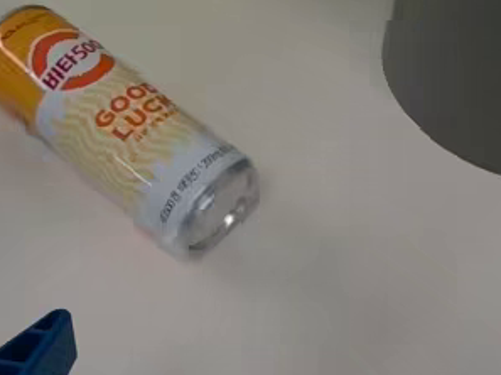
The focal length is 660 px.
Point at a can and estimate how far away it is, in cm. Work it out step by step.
Pixel: (174, 179)
Endpoints: (77, 170), (149, 85)
Apparent size = √((149 − 77)² + (170 − 85)²) = 111 px
True size ≈ 4.7 cm
Depth = focal length × true size ÷ apparent size = 660 × 4.7 ÷ 111 = 27.9 cm
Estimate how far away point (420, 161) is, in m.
0.363
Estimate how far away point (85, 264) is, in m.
0.286
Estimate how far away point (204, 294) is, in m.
0.289
